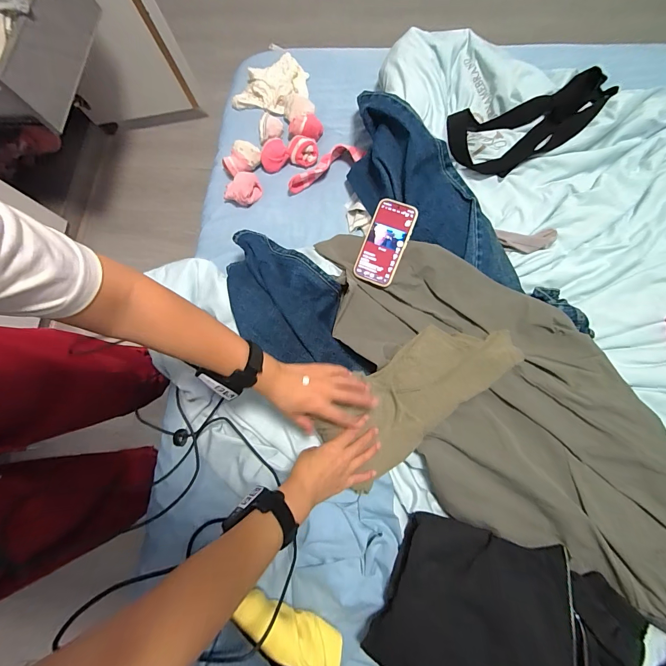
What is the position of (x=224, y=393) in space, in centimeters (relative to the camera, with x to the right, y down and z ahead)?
(-15.5, 8.4, 49.7)

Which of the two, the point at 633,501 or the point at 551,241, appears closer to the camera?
the point at 633,501

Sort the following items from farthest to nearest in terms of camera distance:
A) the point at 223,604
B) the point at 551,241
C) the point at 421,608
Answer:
the point at 551,241 → the point at 421,608 → the point at 223,604

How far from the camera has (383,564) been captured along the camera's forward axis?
0.577 metres

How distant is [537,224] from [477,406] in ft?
1.356

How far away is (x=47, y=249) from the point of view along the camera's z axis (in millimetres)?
263

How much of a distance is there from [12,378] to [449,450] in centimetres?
69.9

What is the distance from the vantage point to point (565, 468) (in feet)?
1.842

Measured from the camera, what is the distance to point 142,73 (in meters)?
1.087

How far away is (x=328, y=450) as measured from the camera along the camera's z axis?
0.510 m

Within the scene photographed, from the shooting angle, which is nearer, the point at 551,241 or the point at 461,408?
the point at 461,408

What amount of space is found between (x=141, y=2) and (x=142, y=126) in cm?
43.4

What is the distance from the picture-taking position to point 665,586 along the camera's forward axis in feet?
1.639

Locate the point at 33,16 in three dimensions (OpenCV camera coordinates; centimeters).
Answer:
(-62.9, -66.8, 67.5)

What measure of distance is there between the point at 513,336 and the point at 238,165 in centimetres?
68.7

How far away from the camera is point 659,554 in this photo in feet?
1.712

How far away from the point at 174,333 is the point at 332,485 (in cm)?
31.1

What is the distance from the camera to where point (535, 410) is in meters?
0.598

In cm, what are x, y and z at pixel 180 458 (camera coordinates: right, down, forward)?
(-29.3, 23.9, 68.0)

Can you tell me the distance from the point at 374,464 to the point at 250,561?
250 mm

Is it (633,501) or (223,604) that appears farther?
(633,501)

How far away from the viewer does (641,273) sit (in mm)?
647

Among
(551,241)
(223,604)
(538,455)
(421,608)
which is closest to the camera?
(223,604)
